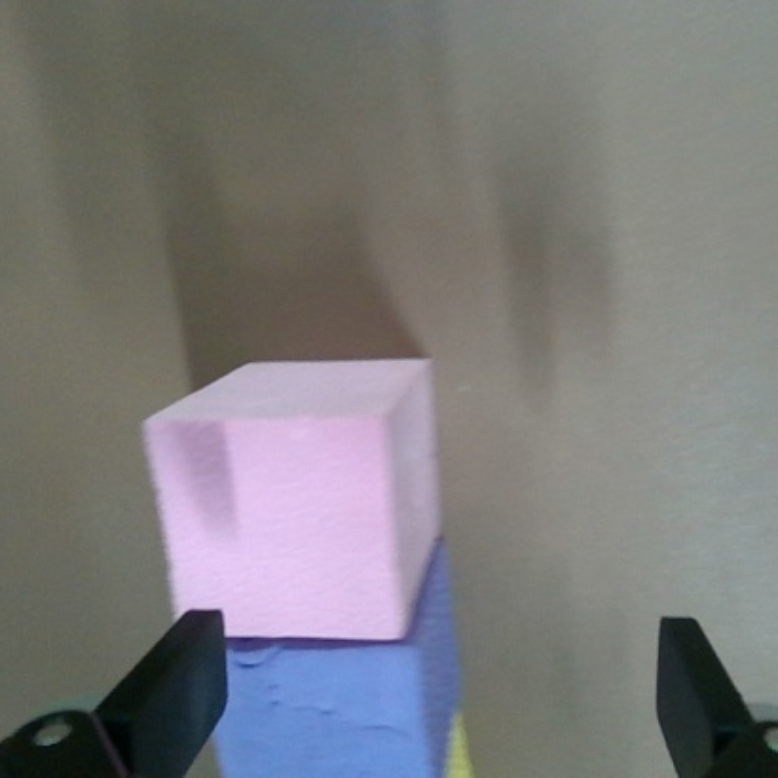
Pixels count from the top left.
The pink block at column 298, row 500 is positioned to the gripper's left.
The purple block at column 344, row 729 is positioned to the gripper's left.
In this camera frame, the fingers aim at the pink block at column 298, row 500 once they move up.
